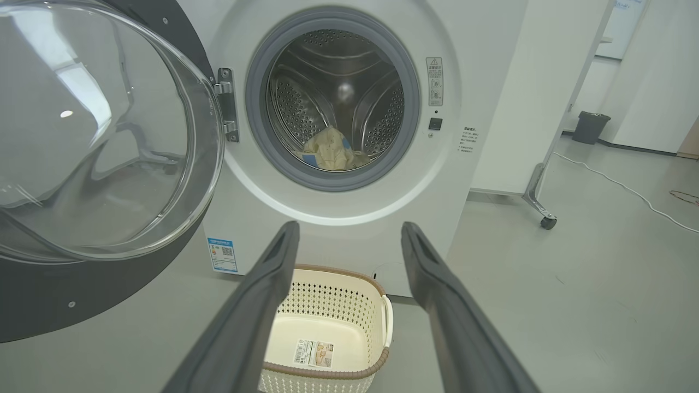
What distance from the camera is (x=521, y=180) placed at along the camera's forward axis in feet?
4.00

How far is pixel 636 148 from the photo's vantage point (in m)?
2.81

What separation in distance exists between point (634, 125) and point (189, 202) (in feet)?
13.50

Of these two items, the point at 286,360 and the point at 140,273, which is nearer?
the point at 140,273

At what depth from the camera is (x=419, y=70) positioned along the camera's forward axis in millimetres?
460

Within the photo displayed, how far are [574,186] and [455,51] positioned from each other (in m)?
1.69

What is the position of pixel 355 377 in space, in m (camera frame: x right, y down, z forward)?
(0.011, 0.282, 0.397)

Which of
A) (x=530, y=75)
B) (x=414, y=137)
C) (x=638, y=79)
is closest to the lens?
(x=414, y=137)

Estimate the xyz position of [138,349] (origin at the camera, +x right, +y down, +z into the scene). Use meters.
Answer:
(-0.436, 0.331, 0.536)

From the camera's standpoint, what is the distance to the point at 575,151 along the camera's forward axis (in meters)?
2.43

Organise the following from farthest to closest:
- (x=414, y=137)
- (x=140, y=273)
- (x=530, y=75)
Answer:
(x=530, y=75)
(x=414, y=137)
(x=140, y=273)

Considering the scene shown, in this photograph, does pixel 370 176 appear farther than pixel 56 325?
Yes

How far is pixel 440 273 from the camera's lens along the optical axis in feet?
0.26

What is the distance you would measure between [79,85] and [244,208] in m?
0.40

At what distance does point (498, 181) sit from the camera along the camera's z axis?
1.23 metres

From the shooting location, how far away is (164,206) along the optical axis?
39.7 centimetres

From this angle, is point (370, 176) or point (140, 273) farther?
point (370, 176)

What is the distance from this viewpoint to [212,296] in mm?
676

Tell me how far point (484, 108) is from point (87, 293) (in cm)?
63.5

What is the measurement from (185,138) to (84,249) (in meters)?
0.20

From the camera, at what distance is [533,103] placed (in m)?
1.07

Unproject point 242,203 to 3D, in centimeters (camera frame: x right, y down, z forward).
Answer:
(-23.8, 3.0, 59.8)

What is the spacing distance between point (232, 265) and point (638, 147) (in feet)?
13.72
